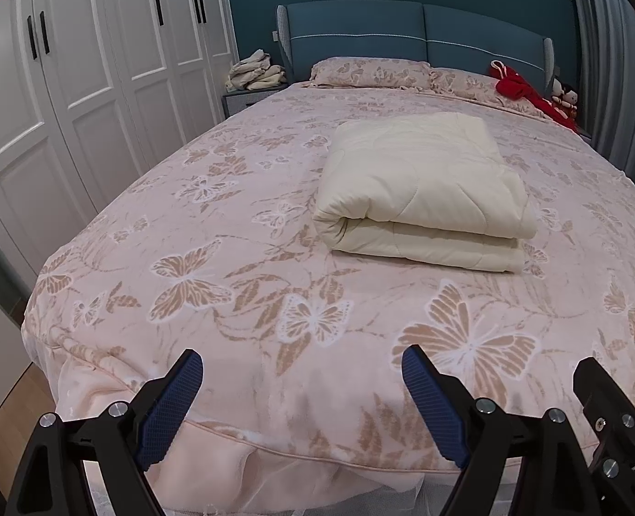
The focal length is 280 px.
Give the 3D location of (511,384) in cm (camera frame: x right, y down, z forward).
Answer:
(17.3, 10.7, 18.7)

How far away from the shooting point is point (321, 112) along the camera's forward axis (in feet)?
2.867

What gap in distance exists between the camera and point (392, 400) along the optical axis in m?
0.197

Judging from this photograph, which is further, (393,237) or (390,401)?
(393,237)

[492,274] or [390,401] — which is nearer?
[390,401]

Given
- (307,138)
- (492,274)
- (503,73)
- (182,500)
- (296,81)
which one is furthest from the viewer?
(296,81)

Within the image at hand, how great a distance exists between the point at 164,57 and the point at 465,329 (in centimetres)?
175.5

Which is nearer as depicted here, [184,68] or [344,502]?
[344,502]

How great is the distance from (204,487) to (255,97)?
6.595ft

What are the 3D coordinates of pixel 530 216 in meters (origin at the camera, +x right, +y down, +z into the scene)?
(0.229, -0.047, 0.238)

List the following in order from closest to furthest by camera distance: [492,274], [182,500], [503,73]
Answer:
[182,500] → [492,274] → [503,73]

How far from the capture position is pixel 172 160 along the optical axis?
24.49 inches

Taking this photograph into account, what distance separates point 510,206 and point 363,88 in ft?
4.376

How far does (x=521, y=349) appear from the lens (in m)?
0.210

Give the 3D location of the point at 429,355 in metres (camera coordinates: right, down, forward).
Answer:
(0.098, 0.082, 0.220)

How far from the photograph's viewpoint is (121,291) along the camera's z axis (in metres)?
0.289

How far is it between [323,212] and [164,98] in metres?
1.501

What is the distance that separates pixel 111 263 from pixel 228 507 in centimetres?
35.4

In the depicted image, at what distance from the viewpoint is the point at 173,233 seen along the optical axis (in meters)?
0.378

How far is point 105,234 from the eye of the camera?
0.396m

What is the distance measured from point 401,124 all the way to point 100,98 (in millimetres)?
1257

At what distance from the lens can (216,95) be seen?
1.673 m

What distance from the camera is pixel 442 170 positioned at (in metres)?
0.264
